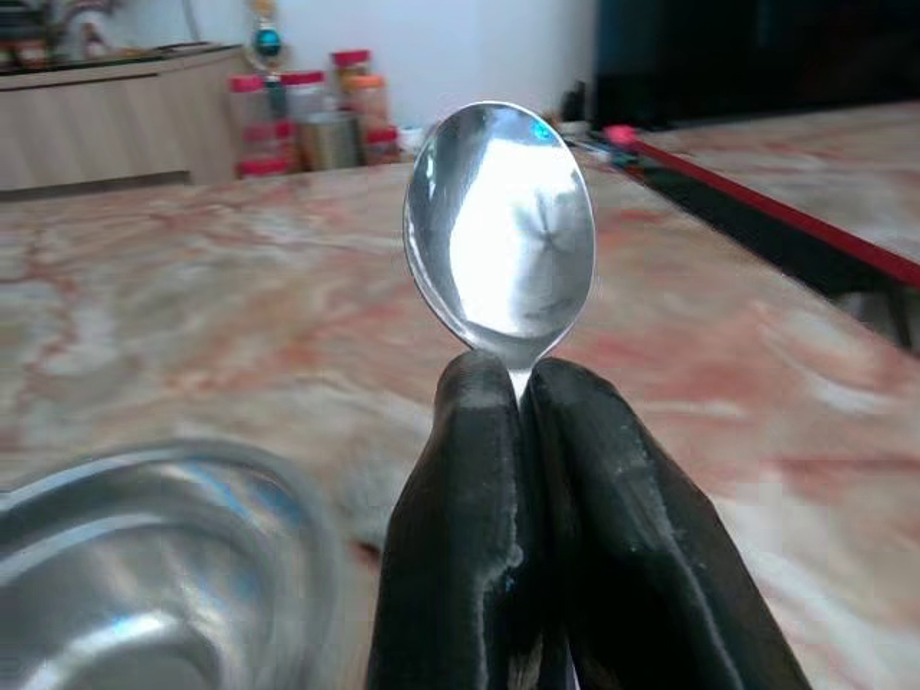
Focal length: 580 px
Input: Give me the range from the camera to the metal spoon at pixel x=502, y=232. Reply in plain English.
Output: Around 0.117 meters.
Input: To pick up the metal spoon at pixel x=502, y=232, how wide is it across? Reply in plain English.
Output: roughly 0.046 meters
